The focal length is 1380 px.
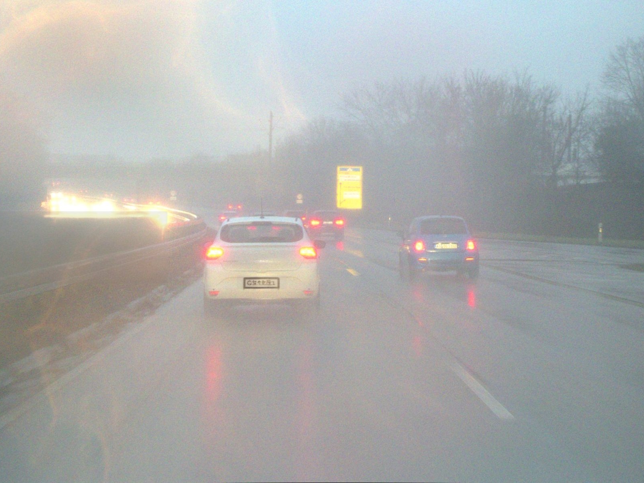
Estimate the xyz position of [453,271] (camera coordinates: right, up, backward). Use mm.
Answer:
(2942, -673, -30809)

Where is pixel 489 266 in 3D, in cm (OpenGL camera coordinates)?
(373, -55, -3063)

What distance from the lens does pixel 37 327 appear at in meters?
16.8

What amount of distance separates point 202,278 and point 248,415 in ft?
6.47

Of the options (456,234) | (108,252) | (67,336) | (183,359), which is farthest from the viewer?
(456,234)

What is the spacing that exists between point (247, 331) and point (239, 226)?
1458 millimetres

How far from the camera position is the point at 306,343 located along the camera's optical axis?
19.1 m

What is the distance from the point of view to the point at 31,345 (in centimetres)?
1493

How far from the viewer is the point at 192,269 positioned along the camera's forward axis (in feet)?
62.5

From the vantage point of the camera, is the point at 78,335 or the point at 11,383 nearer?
the point at 11,383

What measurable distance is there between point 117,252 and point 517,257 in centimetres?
900

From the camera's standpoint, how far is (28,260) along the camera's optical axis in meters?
18.2

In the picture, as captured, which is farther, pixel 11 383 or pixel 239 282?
pixel 239 282

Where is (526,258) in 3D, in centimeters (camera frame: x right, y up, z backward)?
(456, -37, -3074)

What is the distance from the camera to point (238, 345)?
1902cm

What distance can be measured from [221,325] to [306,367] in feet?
4.29

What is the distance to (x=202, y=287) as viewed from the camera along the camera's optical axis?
1908cm

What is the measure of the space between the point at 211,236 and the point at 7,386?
7661mm

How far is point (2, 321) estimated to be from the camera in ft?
54.8

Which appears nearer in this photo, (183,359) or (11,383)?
(11,383)

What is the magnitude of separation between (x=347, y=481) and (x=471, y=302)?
903 inches

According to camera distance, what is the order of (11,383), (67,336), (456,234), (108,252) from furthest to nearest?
(456,234) > (108,252) > (67,336) > (11,383)

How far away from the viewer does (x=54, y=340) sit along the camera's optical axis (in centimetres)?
1540
